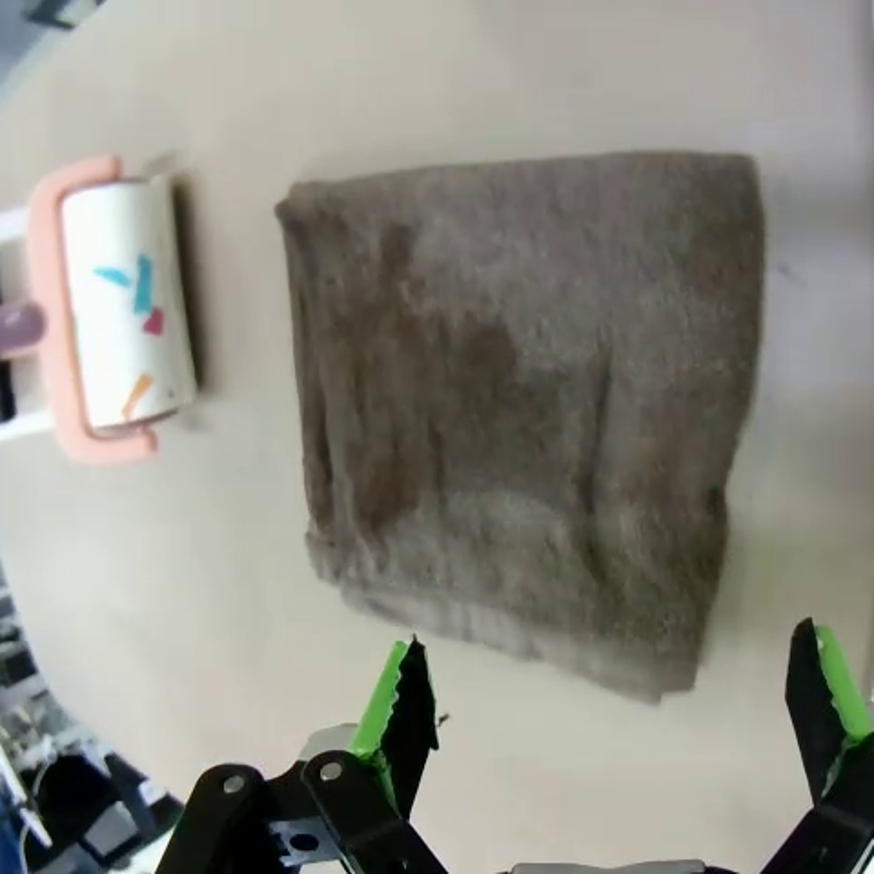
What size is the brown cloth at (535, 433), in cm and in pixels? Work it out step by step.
Real size ≈ 15.6 cm
Endpoints: (516, 162), (551, 661)
Apparent size = √((551 - 516)² + (661 - 162)²) = 500 px
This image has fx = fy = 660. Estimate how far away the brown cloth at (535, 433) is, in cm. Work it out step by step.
Distance from the camera = focal length · real size / apparent size = 660 · 15.6 / 500 = 20.6 cm
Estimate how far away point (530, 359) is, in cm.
19.5
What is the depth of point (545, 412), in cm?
19.7
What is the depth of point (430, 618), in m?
0.23
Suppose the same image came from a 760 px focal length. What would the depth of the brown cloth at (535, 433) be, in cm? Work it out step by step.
Distance from the camera = focal length · real size / apparent size = 760 · 15.6 / 500 = 23.7 cm
